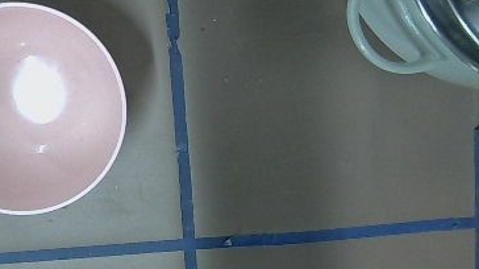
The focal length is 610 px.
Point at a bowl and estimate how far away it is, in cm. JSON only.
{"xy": [20, 106], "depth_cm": 48.3}
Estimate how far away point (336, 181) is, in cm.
49.6
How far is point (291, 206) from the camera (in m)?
0.50
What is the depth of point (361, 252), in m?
0.50
